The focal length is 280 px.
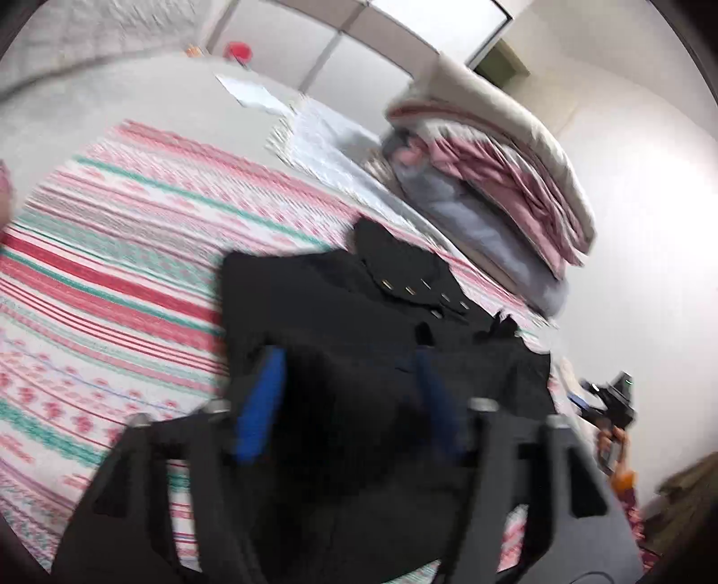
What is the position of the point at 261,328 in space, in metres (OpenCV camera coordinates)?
(-0.073, 0.026, 0.214)

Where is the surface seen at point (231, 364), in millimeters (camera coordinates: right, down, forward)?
(-91, 52, 190)

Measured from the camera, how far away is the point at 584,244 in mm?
682

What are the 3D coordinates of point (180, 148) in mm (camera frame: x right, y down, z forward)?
(-245, -211, 298)

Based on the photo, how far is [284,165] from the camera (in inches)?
16.71

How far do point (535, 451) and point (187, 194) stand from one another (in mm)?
360

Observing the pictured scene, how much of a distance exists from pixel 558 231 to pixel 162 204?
0.92 metres

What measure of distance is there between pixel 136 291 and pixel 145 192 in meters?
0.13

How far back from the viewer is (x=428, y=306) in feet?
1.26

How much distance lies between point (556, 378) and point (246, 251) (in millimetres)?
902

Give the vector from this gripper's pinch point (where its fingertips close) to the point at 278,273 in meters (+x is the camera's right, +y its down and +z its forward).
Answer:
(-0.071, -0.056, 0.129)

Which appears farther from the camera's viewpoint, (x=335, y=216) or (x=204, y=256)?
(x=335, y=216)

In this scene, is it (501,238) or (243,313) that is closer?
(243,313)

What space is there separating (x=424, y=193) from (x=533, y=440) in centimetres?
61.1

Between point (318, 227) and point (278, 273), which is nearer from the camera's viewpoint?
point (278, 273)

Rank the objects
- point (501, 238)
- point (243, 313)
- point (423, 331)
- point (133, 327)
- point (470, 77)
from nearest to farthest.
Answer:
point (133, 327)
point (243, 313)
point (423, 331)
point (470, 77)
point (501, 238)

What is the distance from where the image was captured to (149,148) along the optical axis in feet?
0.85

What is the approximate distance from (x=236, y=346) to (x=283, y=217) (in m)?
0.20

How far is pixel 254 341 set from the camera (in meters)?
0.20

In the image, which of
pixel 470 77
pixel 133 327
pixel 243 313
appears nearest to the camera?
pixel 133 327

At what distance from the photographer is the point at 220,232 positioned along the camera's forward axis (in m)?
0.27

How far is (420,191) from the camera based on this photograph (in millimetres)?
591

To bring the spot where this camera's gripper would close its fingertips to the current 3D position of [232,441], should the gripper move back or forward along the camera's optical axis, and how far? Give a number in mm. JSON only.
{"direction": "back", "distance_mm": 67}

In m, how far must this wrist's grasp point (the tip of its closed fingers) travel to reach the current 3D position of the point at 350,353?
0.12

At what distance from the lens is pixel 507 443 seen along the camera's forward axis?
6.0 cm

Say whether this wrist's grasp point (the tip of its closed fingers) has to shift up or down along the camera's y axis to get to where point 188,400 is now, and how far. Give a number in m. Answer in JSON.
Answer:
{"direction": "down", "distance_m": 0.037}

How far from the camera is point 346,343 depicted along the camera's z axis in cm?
25.0
